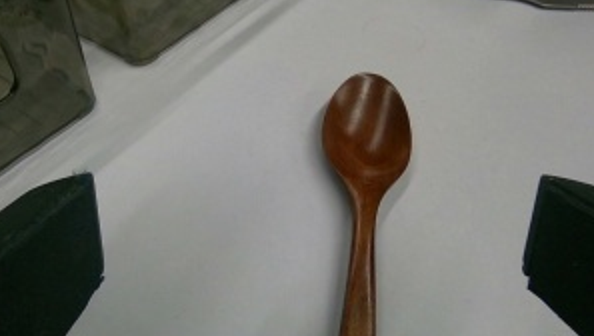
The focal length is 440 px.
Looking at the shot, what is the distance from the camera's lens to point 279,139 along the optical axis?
21.2 centimetres

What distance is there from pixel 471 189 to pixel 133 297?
0.503 feet

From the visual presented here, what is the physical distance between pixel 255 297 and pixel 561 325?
11.5 centimetres

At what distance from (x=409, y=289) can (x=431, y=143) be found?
0.267ft

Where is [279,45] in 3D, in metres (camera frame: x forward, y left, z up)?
(0.258, 0.011, 0.074)

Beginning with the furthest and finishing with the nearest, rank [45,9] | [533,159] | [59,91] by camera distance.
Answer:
[533,159]
[59,91]
[45,9]

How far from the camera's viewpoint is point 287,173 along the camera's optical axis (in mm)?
199

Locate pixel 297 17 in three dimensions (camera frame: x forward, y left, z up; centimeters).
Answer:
(27.9, 0.0, 9.8)

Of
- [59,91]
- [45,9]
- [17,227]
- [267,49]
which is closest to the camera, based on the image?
[17,227]

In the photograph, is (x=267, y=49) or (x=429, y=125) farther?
(x=267, y=49)

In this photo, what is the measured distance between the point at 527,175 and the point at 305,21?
0.514ft

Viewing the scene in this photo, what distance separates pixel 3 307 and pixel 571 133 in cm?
26.1

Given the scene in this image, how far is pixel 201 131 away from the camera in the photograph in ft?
0.687

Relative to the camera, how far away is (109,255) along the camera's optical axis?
0.539 ft

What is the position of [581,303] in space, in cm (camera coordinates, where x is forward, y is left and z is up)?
(7.8, -4.9, -2.4)

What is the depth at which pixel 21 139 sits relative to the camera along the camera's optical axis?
0.591ft

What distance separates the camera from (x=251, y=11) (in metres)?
0.278

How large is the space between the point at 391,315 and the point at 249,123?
11.0cm

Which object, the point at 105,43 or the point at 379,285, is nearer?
the point at 379,285

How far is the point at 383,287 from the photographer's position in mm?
170

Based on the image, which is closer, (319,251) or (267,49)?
(319,251)

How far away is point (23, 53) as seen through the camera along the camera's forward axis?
0.533 ft

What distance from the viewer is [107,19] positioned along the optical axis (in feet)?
0.718
